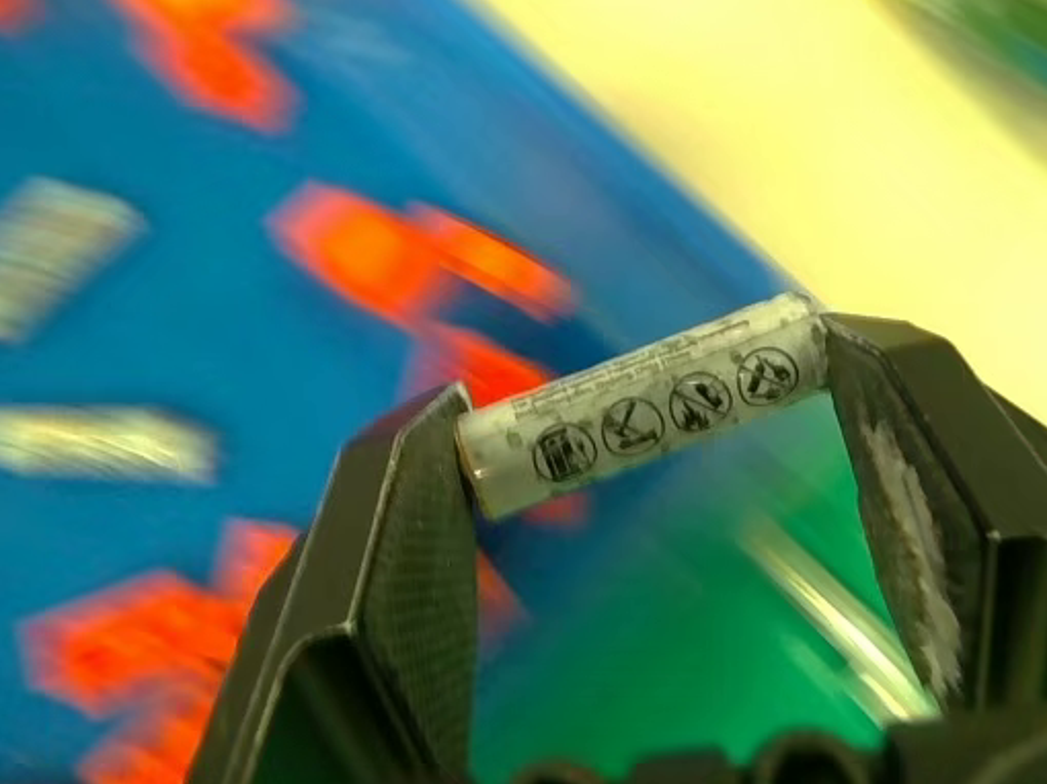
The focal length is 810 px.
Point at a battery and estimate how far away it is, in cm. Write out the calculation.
Location: (604, 419)
Edge pixels: (467, 472), (822, 337)
Size in pixels = sqrt((822 - 467)^2 + (472 - 337)^2) = 380 px
True size: about 4.8 cm
Distance from the camera = focal length * true size / size in pixels = 810 * 4.8 / 380 = 10.2 cm
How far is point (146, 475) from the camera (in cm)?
18.5
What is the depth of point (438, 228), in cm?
20.4
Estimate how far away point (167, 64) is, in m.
0.21
